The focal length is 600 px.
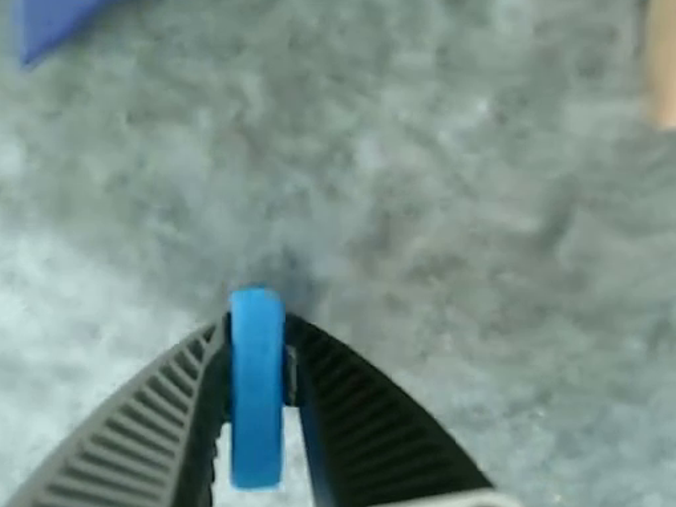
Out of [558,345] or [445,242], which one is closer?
[445,242]

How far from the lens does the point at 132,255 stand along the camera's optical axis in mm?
104

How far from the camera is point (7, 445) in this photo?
128 mm

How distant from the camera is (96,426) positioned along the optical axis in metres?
0.09

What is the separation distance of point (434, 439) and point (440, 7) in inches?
2.46

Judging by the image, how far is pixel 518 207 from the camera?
4.43 inches

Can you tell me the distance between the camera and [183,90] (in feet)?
0.29

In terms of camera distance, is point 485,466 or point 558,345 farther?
point 485,466

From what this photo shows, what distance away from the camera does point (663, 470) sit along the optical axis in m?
0.19

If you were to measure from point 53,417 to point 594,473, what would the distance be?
146 millimetres

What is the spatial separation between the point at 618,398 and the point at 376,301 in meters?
0.08

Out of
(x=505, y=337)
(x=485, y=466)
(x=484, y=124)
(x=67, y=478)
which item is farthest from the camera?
(x=485, y=466)

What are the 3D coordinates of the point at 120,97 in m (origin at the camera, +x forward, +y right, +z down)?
(0.088, -0.032, -0.023)

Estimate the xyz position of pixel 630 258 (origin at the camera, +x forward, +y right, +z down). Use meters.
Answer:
(0.126, 0.058, 0.001)

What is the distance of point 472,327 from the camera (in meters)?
0.13

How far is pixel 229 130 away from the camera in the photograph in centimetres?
9.3

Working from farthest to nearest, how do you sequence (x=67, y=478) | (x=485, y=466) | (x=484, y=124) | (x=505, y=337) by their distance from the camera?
(x=485, y=466), (x=505, y=337), (x=484, y=124), (x=67, y=478)

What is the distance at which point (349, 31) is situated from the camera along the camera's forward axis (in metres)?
0.09

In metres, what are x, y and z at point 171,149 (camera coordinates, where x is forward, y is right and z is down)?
(0.094, -0.026, -0.016)

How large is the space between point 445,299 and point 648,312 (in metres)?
0.05

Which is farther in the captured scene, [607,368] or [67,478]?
[607,368]

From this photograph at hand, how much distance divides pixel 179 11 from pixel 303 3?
0.02m

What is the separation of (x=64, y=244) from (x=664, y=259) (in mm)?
116
